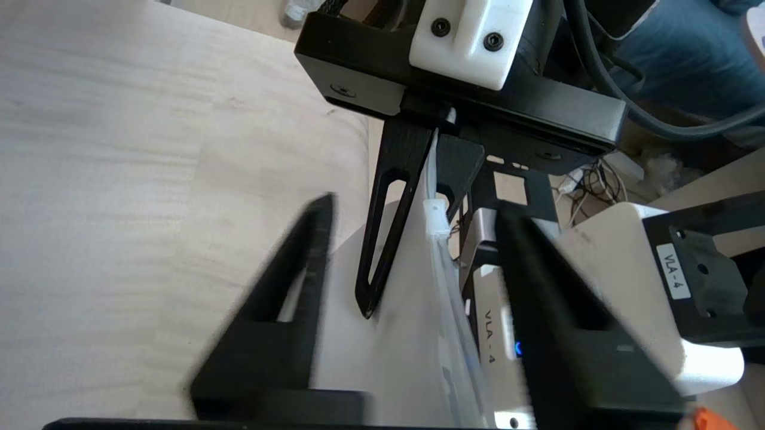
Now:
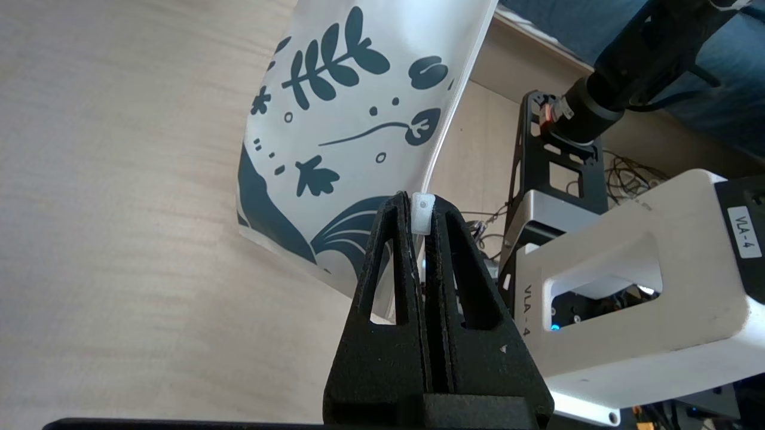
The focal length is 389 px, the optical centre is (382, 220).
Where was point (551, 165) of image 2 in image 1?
[495, 174]
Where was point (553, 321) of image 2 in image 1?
[517, 339]
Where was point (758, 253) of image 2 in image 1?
[687, 294]
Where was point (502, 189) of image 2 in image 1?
hidden
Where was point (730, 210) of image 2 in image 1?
[659, 248]
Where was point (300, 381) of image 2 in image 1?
out of view
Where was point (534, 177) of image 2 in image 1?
[480, 193]
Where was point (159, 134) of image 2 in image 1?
[51, 292]
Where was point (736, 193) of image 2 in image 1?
[662, 230]
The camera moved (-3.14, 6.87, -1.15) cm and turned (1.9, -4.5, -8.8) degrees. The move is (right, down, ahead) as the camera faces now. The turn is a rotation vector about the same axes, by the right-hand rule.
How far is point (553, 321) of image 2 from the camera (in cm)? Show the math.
Same point in image 1: (517, 339)
Lens distortion: small
Without the rotation = (517, 339) rotated by (-1.9, 4.5, 8.8) degrees = (532, 380)
Parallax in y = 380 - 321 = 59 px
Pixels from centre = 380 - 220 = 160 px
Depth = (focal length * move down - pixels from centre * move ahead) / parallax = (389 * 6.87 - 160 * (-1.15)) / 59 = (2672.43 - (-184)) / 59 = 2856.43 / 59 = 48.4 cm
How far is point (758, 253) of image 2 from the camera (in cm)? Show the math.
Same point in image 1: (687, 294)
Lens distortion: small
Without the rotation = (687, 294) rotated by (-1.9, 4.5, 8.8) degrees = (725, 365)
Parallax in y = 365 - 253 = 112 px
Pixels from centre = 365 - 220 = 145 px
Depth = (focal length * move down - pixels from centre * move ahead) / parallax = (389 * 6.87 - 145 * (-1.15)) / 112 = (2672.43 - (-166.75)) / 112 = 2839.18 / 112 = 25.3 cm
